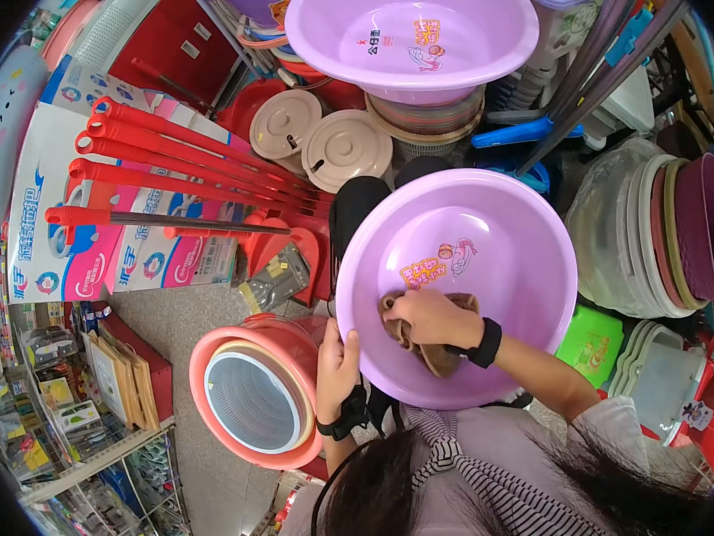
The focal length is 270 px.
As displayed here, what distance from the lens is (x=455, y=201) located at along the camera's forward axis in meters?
0.363

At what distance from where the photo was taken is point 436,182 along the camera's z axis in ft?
0.937

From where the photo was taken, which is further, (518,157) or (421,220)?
(518,157)

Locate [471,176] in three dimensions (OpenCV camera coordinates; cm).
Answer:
(13.0, -10.4, 28.0)

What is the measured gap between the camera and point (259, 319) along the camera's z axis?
606mm

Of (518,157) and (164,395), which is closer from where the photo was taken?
(518,157)

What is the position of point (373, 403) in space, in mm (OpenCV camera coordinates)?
(30, 252, 463)

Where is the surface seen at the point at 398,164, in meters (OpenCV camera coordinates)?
(0.119, -0.299, 0.744)

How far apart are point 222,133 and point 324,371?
575 millimetres

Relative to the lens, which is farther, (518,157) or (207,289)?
(207,289)

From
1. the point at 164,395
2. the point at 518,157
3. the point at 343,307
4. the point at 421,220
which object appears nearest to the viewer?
the point at 343,307

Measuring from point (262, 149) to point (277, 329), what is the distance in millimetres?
471

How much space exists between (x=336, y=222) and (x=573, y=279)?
40.4 cm

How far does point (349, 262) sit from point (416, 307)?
0.104 meters

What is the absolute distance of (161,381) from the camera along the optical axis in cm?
94.8

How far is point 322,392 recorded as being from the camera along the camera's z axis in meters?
0.334

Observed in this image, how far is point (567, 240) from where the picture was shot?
0.267 metres

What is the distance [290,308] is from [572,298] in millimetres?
811

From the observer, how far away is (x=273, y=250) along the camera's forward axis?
0.889 m

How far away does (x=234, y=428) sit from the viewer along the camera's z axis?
511mm

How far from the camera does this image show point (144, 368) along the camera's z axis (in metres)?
0.831

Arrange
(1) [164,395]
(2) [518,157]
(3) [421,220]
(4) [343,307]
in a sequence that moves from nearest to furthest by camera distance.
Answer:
(4) [343,307] → (3) [421,220] → (2) [518,157] → (1) [164,395]

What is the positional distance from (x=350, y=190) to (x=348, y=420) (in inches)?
14.88
